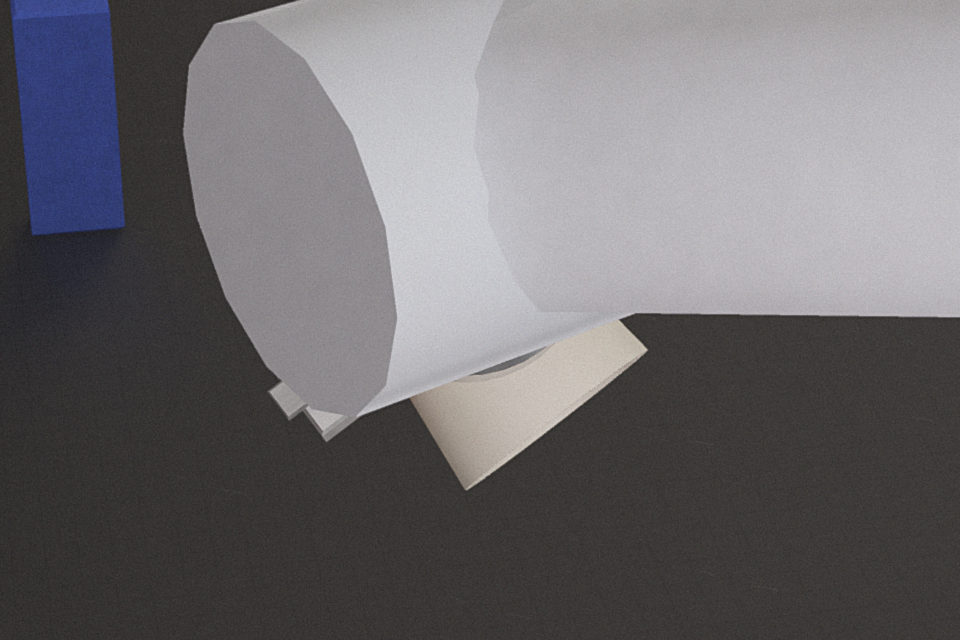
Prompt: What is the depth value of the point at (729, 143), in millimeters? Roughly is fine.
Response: 453

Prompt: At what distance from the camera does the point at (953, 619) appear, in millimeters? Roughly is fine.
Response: 2279

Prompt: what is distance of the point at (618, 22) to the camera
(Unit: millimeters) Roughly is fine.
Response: 484

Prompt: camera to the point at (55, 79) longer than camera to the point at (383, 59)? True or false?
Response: True

